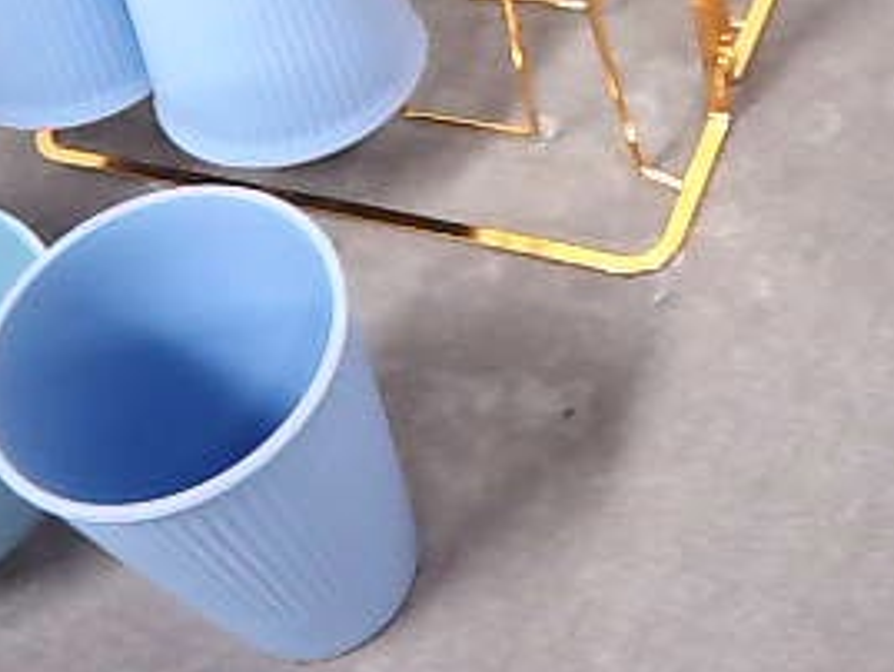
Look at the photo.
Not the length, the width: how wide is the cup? 108 millimeters
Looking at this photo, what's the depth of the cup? 372 millimeters
